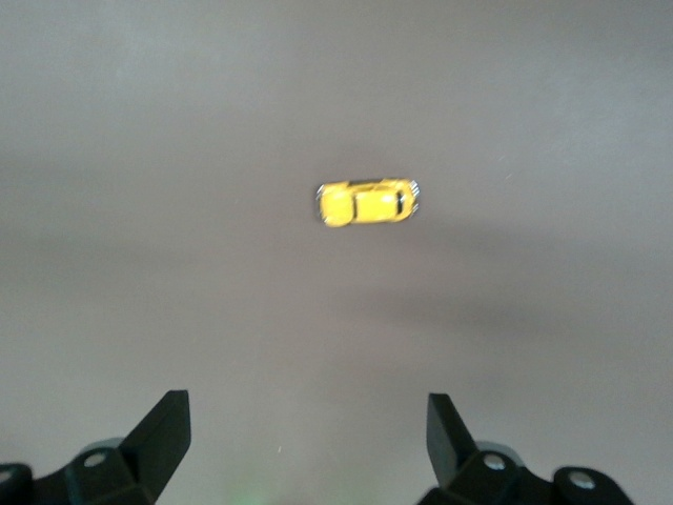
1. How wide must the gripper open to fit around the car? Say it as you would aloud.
five centimetres
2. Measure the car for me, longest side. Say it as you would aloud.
eleven centimetres
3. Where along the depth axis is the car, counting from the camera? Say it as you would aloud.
forty-four centimetres
